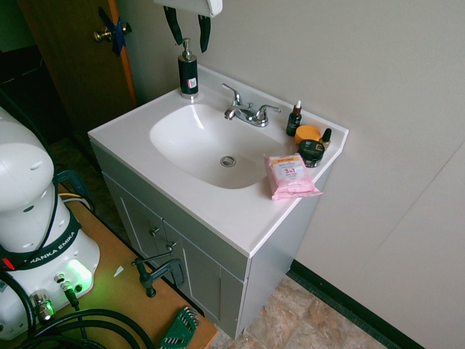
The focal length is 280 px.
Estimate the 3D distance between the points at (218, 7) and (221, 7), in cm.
1.5
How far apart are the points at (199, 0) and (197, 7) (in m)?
0.02
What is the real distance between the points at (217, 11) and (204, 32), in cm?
7.1
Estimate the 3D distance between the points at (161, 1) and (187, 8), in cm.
8.1
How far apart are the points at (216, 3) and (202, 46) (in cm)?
11.8
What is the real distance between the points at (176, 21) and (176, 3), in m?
0.06
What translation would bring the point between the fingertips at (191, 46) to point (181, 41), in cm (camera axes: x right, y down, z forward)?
-3.0, -2.3, 1.5
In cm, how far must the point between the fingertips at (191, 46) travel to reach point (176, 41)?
4.6
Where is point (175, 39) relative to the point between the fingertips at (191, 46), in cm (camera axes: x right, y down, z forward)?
-4.4, -2.0, 0.2
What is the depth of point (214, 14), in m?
0.65
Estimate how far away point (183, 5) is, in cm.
67.7
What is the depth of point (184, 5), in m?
0.68
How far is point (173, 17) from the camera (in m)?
0.73
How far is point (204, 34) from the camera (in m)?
0.71
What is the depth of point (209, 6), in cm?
64.0
